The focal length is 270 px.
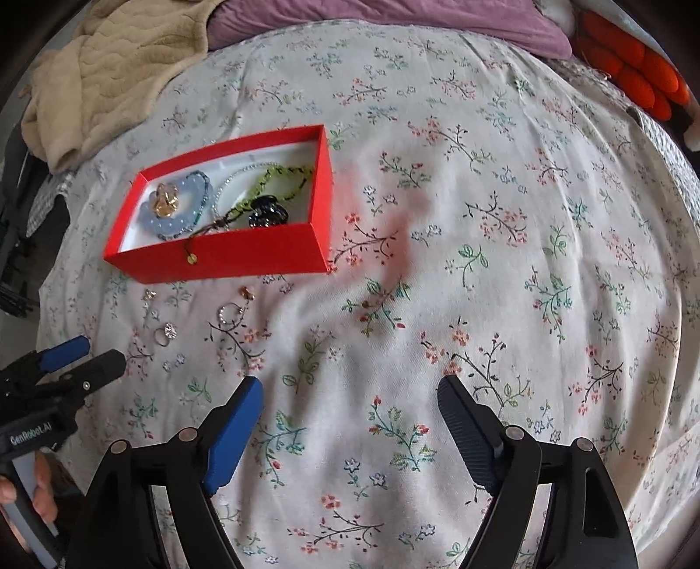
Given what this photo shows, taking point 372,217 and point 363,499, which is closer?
point 363,499

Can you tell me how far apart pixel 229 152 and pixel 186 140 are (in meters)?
0.161

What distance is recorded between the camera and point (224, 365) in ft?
0.559

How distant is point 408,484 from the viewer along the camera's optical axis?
134 mm

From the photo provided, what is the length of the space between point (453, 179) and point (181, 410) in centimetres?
28.1

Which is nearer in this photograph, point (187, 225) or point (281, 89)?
point (187, 225)

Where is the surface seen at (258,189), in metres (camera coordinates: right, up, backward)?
(-0.065, 0.083, -0.169)

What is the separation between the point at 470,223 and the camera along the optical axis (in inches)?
7.10

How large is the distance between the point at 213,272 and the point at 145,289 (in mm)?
88

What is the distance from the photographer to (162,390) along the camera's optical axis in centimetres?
16.9

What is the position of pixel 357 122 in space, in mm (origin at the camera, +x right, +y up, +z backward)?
(6, 181, -219)

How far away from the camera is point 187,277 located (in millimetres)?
186

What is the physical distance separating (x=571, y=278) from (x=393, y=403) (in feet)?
0.553

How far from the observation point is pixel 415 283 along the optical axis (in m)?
0.166

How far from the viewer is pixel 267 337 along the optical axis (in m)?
0.172

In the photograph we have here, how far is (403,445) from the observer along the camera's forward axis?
0.144 metres

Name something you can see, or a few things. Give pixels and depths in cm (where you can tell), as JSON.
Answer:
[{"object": "purple pillow", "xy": [372, 17]}, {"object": "red box", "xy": [228, 258], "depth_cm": 16.1}, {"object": "beige blanket", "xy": [117, 74]}, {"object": "sparkly hoop", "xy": [230, 313]}]

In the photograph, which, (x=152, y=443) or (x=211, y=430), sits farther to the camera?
(x=152, y=443)
